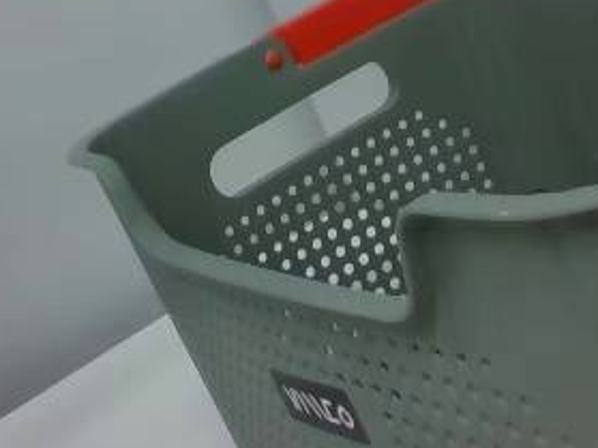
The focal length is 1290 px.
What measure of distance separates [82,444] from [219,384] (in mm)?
241

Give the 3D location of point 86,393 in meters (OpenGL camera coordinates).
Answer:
(-0.132, -0.105, -0.817)

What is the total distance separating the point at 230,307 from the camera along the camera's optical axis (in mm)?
475

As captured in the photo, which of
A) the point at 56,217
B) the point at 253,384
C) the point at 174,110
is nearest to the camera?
the point at 253,384

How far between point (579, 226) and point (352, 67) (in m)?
0.349

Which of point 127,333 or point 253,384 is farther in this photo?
point 127,333

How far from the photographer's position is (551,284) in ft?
1.050

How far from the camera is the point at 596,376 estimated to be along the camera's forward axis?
33.0 cm

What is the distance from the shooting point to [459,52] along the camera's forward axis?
663mm

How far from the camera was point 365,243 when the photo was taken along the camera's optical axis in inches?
25.57

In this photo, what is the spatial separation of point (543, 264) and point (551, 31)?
0.344 m

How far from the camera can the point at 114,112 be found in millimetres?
904

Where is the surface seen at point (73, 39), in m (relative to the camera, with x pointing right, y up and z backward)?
(-0.155, 0.127, -0.882)

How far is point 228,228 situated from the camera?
2.015ft

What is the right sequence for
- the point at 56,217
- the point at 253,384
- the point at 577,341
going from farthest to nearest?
the point at 56,217, the point at 253,384, the point at 577,341

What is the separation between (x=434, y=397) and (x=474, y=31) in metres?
0.311

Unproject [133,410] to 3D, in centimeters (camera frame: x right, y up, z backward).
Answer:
(-9.6, -10.8, -76.6)

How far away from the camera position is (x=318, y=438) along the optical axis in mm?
482

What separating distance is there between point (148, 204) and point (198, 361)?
0.081 m

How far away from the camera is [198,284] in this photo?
485 millimetres

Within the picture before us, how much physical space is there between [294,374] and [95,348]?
0.481 m

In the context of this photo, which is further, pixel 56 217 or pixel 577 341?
pixel 56 217

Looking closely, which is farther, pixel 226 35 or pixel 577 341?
pixel 226 35
